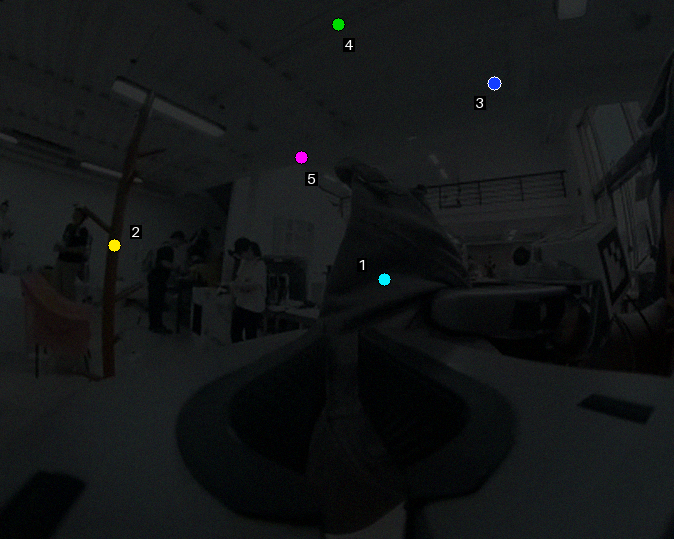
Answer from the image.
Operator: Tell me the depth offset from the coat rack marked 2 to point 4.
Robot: 98 cm.
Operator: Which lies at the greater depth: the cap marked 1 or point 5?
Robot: Point 5.
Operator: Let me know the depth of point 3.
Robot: 207 cm.
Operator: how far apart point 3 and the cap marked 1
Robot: 329 cm.
